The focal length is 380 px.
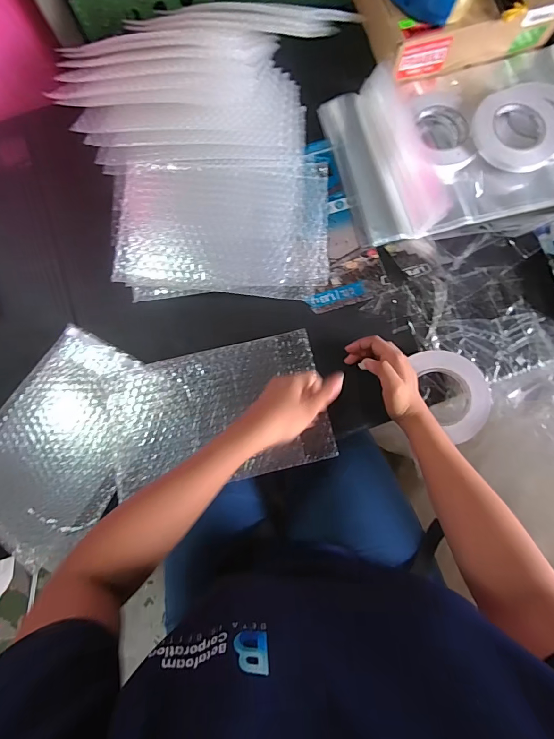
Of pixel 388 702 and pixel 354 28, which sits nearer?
pixel 388 702

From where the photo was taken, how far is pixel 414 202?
0.567 m

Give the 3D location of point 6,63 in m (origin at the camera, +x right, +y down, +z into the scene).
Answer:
(-0.482, -0.545, 0.661)

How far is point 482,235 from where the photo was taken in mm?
584

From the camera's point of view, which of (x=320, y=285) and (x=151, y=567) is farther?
(x=320, y=285)

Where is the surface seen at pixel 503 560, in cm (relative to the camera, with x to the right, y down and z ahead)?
(19.9, 16.9, 34.3)

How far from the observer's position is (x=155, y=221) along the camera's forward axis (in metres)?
0.554

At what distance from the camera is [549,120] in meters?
0.590

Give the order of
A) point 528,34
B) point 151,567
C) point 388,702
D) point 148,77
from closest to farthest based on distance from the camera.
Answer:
point 388,702 < point 151,567 < point 148,77 < point 528,34

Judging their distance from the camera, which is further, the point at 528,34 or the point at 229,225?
the point at 528,34

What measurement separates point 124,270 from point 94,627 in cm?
45.0

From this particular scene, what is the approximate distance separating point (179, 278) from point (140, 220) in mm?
105

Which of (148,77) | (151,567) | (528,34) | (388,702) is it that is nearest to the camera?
(388,702)

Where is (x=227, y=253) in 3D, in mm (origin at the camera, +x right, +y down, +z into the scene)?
(-74, -170, 555)

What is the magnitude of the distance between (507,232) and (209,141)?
0.454m

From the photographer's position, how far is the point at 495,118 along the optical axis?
58.2 cm

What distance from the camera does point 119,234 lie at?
1.844 feet

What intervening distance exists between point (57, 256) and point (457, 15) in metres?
0.712

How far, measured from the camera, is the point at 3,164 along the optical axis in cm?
61.7

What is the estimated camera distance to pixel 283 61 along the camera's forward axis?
64.8 centimetres

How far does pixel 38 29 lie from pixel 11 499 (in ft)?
2.734

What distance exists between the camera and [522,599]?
1.050ft

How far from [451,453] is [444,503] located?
0.177 feet
